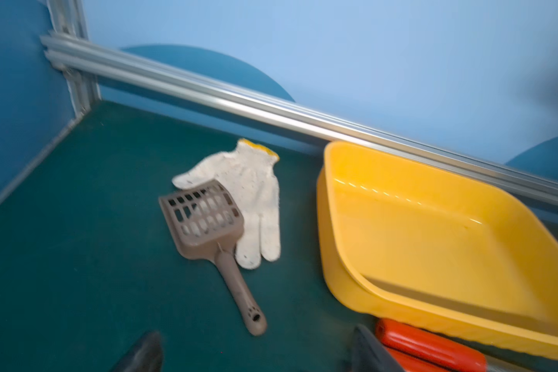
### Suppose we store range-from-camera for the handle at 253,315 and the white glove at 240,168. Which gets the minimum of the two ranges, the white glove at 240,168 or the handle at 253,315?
The handle

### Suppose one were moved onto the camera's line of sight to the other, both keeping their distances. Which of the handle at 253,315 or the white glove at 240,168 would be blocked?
The white glove

